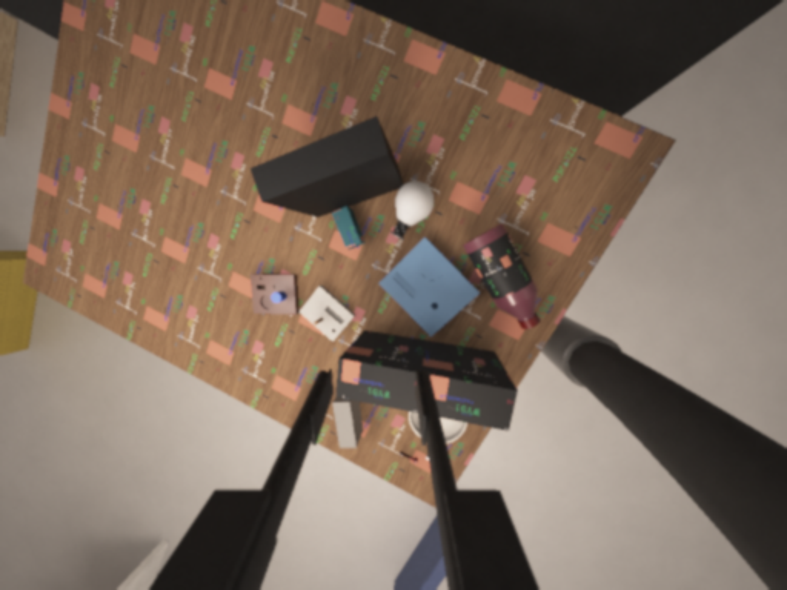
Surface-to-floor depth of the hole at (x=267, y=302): 0.5 cm
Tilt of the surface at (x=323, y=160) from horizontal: 0°
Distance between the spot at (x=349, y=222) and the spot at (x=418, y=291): 16.0 cm
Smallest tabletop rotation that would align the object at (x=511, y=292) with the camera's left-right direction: 60°
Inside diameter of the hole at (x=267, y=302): 2.7 cm
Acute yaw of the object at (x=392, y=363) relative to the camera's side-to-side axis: 7°
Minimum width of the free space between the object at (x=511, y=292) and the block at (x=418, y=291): 1.3 cm
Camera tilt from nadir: 13°
